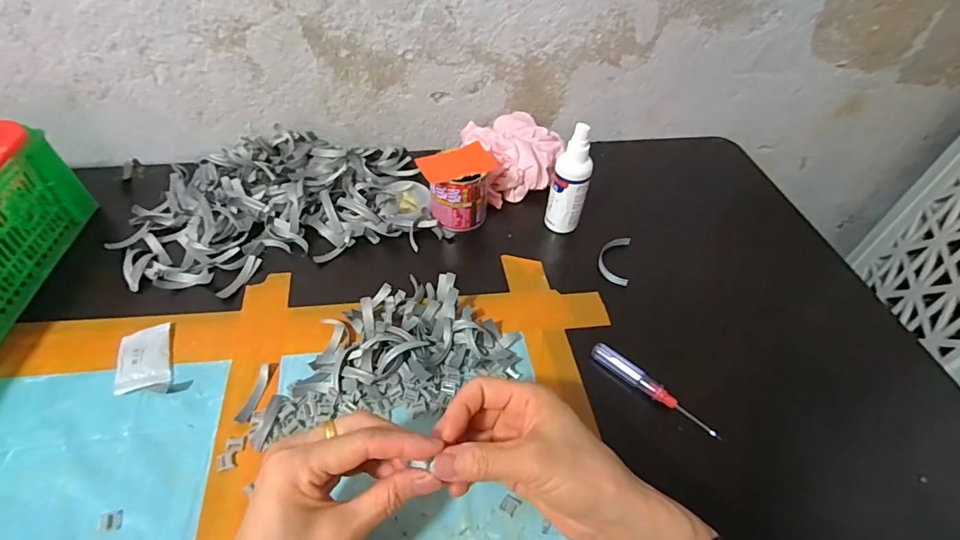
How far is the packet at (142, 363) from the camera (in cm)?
39.9
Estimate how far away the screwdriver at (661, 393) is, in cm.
40.5
